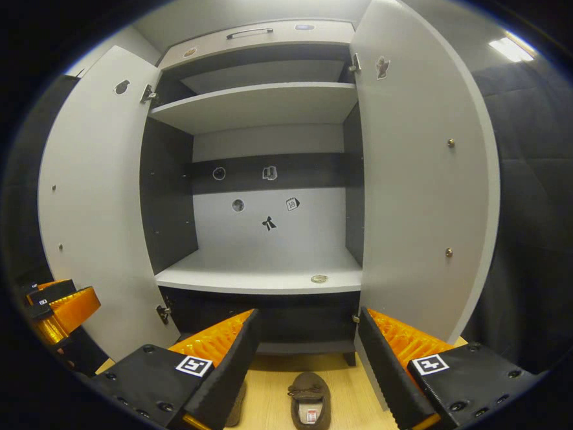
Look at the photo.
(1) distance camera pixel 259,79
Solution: Approximately 0.531 m.
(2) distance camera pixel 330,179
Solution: Approximately 0.618 m.
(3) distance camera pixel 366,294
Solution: Approximately 0.327 m.
